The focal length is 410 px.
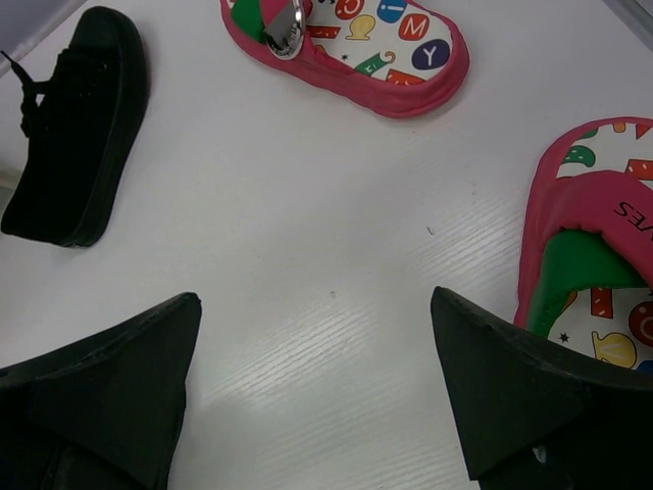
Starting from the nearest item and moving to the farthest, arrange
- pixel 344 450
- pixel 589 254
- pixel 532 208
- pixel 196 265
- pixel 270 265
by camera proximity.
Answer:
pixel 589 254 < pixel 532 208 < pixel 344 450 < pixel 270 265 < pixel 196 265

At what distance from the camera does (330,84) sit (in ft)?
1.102

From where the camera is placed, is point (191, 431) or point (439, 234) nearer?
point (439, 234)

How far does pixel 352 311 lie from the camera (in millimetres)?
318

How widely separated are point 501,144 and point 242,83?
0.798ft

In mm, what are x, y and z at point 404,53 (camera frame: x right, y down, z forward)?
(56, -144, 297)

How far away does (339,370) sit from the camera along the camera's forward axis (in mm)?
314

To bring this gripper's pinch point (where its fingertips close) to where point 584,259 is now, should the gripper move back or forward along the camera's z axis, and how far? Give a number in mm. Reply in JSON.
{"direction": "forward", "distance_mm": 48}

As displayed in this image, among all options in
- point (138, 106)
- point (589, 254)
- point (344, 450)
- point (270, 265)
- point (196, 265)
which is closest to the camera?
point (589, 254)

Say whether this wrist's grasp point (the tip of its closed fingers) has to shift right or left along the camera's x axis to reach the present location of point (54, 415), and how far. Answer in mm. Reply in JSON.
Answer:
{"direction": "left", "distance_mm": 43}

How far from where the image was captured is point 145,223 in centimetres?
39.9

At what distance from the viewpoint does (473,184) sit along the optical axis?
30.3 cm

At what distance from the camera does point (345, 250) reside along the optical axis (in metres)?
0.327

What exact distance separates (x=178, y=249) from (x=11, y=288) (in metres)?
0.225

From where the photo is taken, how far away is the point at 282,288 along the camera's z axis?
340mm

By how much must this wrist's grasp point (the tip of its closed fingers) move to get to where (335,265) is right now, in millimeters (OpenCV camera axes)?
(11, -5, 179)

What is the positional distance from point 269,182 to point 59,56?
0.256m

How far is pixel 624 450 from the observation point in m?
0.056

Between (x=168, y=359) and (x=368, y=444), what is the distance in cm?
22.6

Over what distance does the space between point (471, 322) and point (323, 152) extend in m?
0.264

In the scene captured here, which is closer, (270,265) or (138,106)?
(270,265)

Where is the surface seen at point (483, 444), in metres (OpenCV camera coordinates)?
(0.039, 0.049, 0.100)

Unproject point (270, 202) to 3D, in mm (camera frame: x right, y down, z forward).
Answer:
(-51, -40, 356)

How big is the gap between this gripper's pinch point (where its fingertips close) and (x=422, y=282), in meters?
0.173

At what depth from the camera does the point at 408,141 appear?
1.065 feet

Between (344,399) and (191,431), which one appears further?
(191,431)

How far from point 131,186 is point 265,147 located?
0.509 feet
